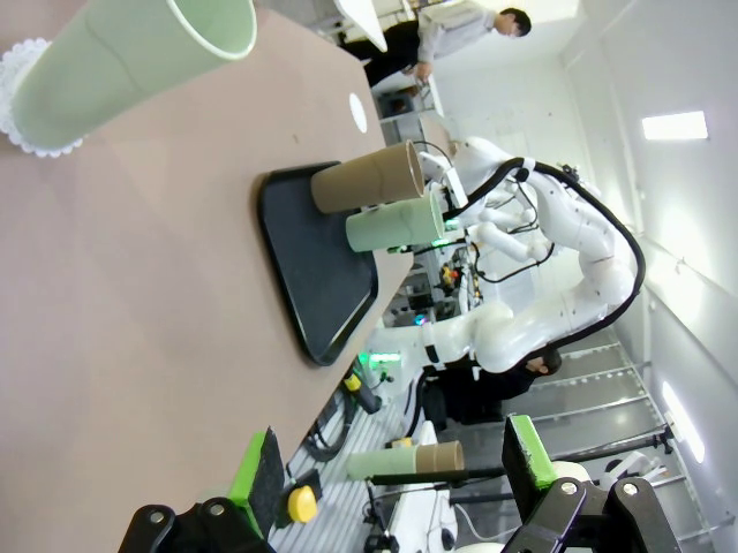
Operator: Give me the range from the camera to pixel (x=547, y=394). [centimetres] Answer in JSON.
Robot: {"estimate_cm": 408.5}
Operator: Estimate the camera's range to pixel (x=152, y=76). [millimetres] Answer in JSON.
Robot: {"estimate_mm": 176}
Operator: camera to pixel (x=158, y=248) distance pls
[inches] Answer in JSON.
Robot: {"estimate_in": 12.6}
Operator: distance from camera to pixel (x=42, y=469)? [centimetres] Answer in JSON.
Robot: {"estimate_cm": 18.1}
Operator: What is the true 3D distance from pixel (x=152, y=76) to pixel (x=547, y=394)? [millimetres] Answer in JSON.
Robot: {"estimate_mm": 4571}
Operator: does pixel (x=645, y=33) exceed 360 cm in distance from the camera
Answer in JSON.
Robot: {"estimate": false}
